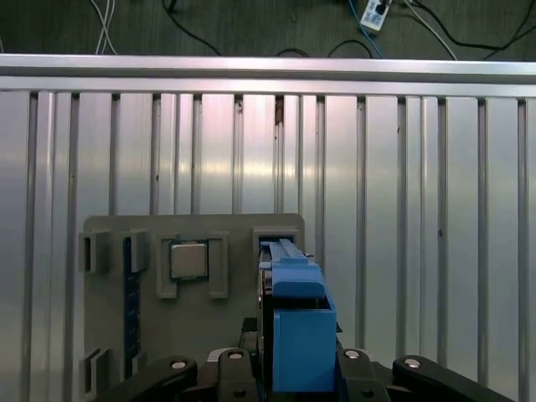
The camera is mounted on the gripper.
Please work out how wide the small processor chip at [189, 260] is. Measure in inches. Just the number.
1.3

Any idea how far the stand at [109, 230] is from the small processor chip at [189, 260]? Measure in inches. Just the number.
3.2

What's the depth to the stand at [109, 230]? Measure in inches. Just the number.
12.2

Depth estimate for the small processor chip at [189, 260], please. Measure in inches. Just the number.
11.9

